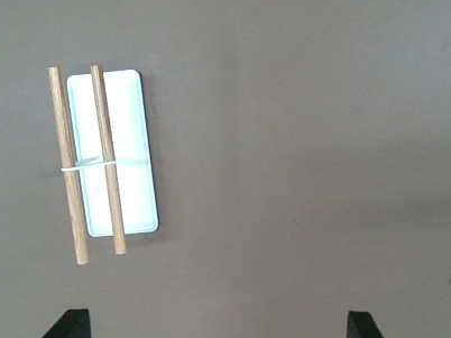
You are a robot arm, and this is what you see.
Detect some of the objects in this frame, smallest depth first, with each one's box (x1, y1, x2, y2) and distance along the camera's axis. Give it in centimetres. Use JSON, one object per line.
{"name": "wooden stick", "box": [48, 67, 90, 265], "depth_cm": 50.8}
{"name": "wooden stick", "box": [91, 65, 127, 255], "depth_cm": 53.2}

